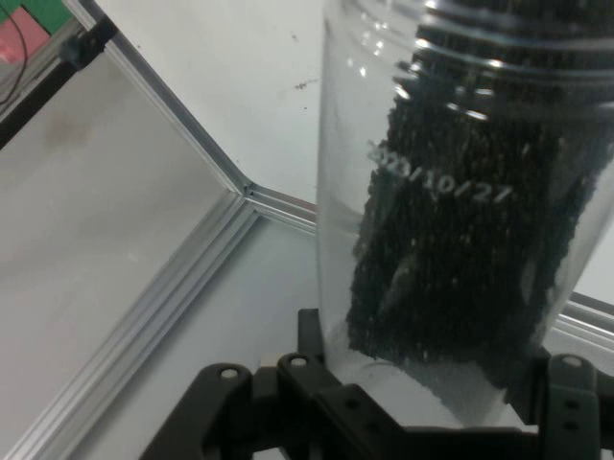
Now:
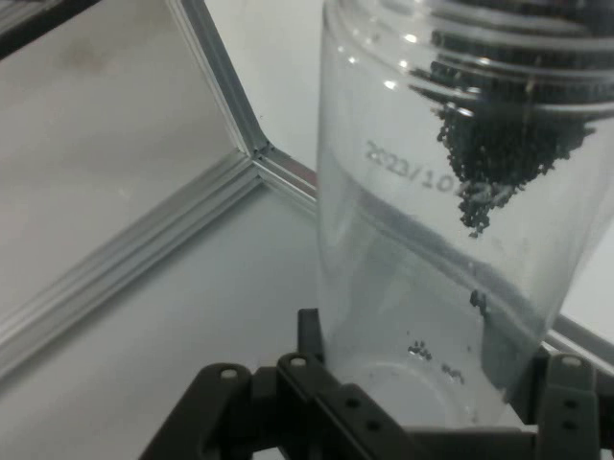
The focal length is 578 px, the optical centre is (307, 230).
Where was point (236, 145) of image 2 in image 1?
[226, 186]
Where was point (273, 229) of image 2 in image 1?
[281, 259]
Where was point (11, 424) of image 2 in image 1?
out of view
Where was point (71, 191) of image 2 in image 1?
[83, 267]
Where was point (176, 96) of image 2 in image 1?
[160, 149]
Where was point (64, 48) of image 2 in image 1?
[46, 129]
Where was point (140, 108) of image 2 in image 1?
[130, 170]
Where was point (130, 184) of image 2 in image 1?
[137, 247]
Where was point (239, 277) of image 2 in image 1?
[258, 315]
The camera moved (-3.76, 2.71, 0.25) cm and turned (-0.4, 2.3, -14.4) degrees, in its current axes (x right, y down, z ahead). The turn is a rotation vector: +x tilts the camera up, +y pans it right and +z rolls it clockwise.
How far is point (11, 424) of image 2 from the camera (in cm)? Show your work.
Same point in image 1: out of view, so can't triangulate
Depth ≈ 85.4 cm
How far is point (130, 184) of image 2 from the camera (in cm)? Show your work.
Same point in image 1: (137, 247)
Lens distortion: small
Corrected for the turn = (137, 247) rotated by (0.4, -2.3, 14.4) degrees = (113, 197)
Parallax in x = 113 − 130 = -17 px
Pixels from centre = 113 − 307 = -194 px
Depth = (focal length × move right − pixels from centre × move ahead) / parallax = (578 × (-3.76) − (-194) × 0.25) / (-17) = (-2173.28 − (-48.5)) / (-17) = -2124.78 / (-17) = 125.0 cm
